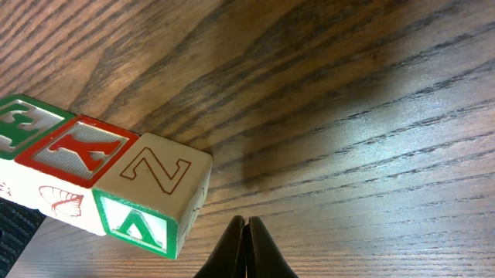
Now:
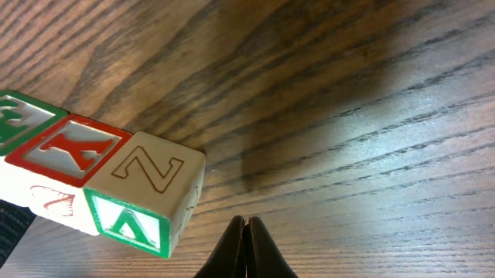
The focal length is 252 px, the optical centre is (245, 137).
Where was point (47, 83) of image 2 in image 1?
[56, 84]
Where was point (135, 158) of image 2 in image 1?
[143, 159]
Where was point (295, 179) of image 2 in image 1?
[301, 181]
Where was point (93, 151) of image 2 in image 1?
[101, 152]
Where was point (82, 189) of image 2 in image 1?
[90, 190]
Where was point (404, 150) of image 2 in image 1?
[412, 154]
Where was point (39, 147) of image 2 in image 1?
[48, 147]
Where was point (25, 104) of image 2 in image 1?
[35, 108]
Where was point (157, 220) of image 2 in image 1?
[165, 221]
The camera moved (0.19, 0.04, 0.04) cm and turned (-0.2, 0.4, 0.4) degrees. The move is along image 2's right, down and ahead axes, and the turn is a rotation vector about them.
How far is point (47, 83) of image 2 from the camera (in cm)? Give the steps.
Same point in image 1: (56, 84)
Lens distortion: small
With the camera's turn undone = (56, 84) rotated by (0.2, -0.4, -0.4) degrees = (53, 84)
Parallax in x = 53 - 47 = 6 px, too small to triangulate
Depth: about 9.8 cm
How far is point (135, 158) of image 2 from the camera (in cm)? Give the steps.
Same point in image 1: (143, 159)
Lens distortion: small
With the camera's turn undone = (143, 159) rotated by (0.2, -0.4, -0.4) degrees = (141, 159)
Parallax in x = 141 - 135 = 6 px, too small to triangulate
Depth: about 8.9 cm
